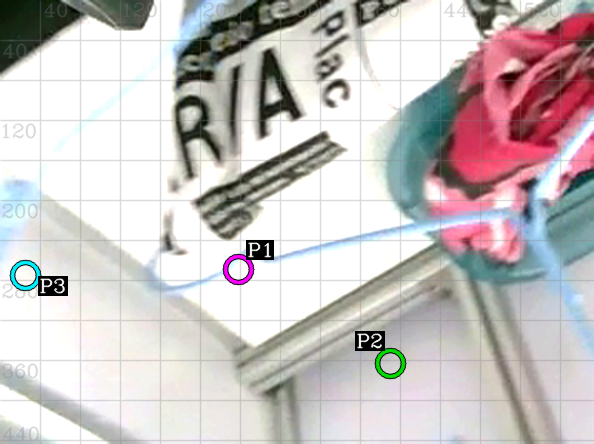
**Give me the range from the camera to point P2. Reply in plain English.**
Around 968 millimeters.

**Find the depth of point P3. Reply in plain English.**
Approximately 792 millimeters.

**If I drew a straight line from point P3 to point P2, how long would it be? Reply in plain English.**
It's about 399 millimeters.

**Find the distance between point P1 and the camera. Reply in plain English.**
Point P1 sits about 922 millimeters away.

